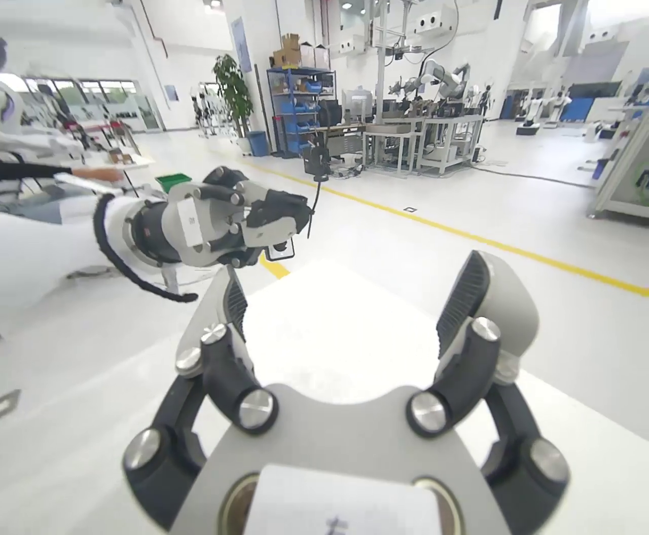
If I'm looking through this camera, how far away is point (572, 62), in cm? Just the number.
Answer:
443.9
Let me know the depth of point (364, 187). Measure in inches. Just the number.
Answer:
132.2
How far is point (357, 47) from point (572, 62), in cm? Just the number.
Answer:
425.0
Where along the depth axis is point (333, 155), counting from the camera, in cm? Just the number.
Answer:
402.2
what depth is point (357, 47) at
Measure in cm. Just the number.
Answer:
429.9
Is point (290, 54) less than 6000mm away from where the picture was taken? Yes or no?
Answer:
yes
